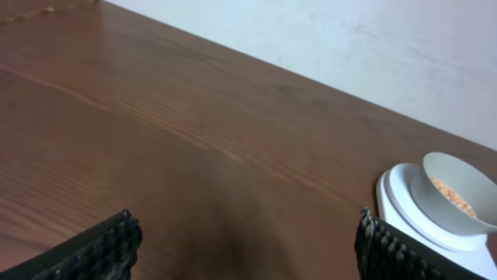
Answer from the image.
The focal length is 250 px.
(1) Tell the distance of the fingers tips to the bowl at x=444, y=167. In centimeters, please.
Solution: 41.4 centimeters
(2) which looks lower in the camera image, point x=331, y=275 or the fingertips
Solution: point x=331, y=275
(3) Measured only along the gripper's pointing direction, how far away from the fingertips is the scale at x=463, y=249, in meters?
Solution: 0.159 meters
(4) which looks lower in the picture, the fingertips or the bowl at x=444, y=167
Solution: the fingertips
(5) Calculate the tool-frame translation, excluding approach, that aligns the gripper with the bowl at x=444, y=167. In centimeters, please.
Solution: 29.8 centimeters to the right, 13.4 centimeters down
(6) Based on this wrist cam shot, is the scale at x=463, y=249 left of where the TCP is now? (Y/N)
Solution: N
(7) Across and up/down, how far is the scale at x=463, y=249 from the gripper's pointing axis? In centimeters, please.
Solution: 27.6 centimeters to the right, 19.8 centimeters down
